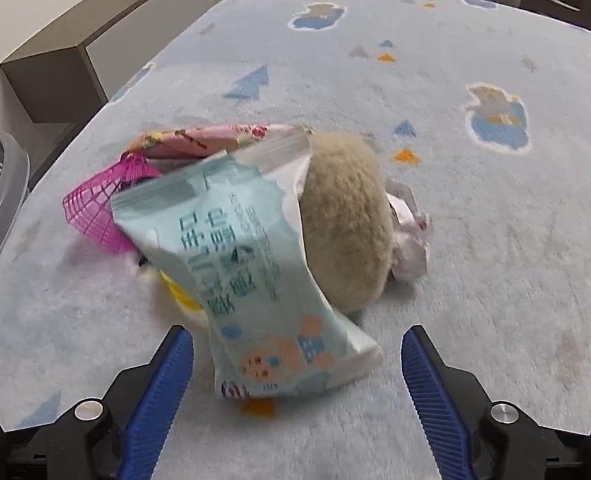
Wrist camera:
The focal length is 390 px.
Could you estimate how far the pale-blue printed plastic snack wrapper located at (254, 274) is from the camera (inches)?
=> Around 4.8 in.
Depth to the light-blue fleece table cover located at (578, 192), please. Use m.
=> About 0.211 m.
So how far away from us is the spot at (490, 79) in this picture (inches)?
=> It's 11.5 in away.
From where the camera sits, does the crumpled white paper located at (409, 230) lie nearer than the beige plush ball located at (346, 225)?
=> No.
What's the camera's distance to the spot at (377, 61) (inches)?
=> I'd say 12.4 in.
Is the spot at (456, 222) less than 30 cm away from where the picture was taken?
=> Yes.
